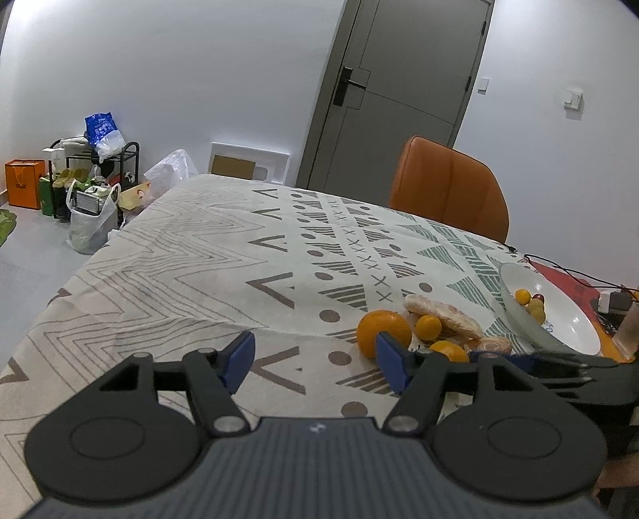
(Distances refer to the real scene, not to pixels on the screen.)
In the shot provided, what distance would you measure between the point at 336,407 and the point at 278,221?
0.26 m

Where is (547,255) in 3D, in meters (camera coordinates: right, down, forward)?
(0.906, -0.043, 0.910)

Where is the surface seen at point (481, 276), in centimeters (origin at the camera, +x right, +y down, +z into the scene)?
(25.0, 1.6, 40.6)

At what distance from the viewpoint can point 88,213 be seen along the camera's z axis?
46.98 inches

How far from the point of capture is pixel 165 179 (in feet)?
4.42

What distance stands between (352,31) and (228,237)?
1.56 m

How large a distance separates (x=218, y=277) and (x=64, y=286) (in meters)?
0.14

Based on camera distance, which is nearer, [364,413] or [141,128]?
[364,413]

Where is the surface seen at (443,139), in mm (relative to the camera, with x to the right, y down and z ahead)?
(783, -784, 1601)

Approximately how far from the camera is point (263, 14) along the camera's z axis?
1.14 metres

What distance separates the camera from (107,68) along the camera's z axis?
3.695 feet

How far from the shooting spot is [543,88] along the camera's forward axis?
2.852 ft

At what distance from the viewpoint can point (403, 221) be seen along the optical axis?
51.0 centimetres

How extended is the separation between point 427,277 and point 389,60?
5.084 feet

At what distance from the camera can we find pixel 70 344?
146 mm

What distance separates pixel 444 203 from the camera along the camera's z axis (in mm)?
836

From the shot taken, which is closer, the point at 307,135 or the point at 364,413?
the point at 364,413

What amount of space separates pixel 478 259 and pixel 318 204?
0.29 meters

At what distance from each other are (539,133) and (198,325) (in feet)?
4.75

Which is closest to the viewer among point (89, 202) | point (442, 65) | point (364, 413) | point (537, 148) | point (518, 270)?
point (364, 413)

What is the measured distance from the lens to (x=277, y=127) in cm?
150.9

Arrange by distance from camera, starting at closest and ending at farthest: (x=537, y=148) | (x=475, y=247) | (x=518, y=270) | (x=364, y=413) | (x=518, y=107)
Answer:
(x=364, y=413) → (x=518, y=270) → (x=475, y=247) → (x=537, y=148) → (x=518, y=107)
